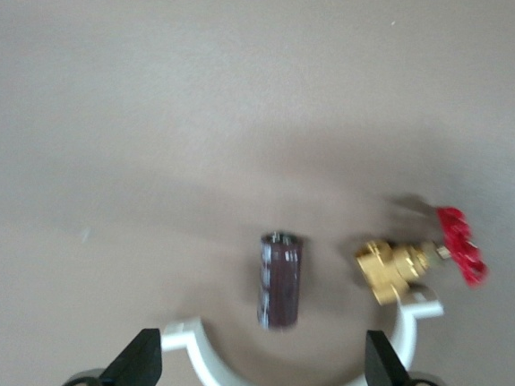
the dark cylindrical capacitor longest visible dimension: 6.7 cm
the dark cylindrical capacitor span across: 2.7 cm
the dark cylindrical capacitor camera range: 23.0 cm
Euclidean the dark cylindrical capacitor at (279, 279)–the red handle at (460, 244): 11.2 cm
